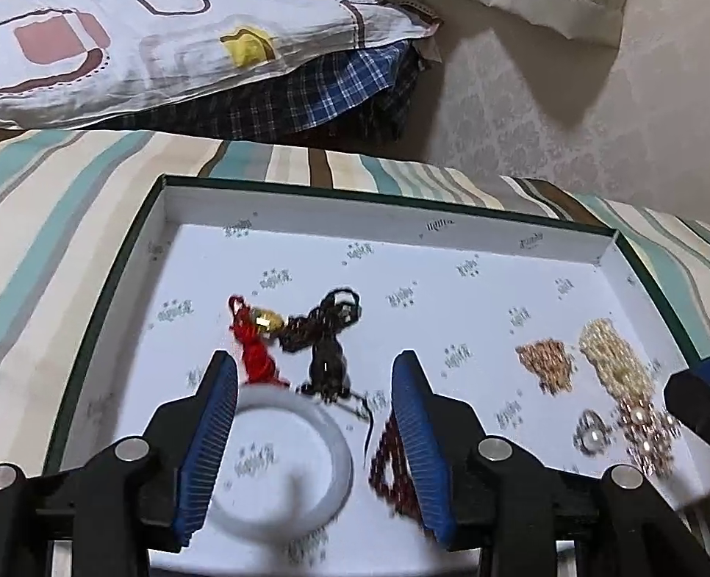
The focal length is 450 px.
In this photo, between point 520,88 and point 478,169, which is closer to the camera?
point 520,88

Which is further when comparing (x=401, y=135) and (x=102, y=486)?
(x=401, y=135)

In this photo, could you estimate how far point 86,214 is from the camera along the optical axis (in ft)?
0.850

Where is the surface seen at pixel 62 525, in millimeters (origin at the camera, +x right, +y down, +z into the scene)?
(-51, 44, 61)

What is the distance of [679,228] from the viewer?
463 millimetres

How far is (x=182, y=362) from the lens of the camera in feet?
0.663

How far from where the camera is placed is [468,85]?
0.880m

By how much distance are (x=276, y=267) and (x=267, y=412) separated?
0.315ft

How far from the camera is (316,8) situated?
2.228ft

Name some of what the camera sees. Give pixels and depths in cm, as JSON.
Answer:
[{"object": "gold bead", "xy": [267, 320], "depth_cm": 22.4}, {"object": "dark beaded tassel", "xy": [326, 337], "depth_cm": 22.0}]

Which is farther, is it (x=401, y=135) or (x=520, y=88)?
(x=401, y=135)

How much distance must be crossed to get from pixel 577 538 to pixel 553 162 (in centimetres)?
91.1

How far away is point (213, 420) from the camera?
0.311 ft

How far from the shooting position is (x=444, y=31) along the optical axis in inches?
33.22

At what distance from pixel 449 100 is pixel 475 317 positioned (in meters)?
0.807

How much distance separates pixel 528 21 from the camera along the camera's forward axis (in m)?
0.720

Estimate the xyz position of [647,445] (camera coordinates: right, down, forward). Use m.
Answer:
(0.163, 0.090, 0.203)

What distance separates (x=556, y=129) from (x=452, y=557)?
0.853 m
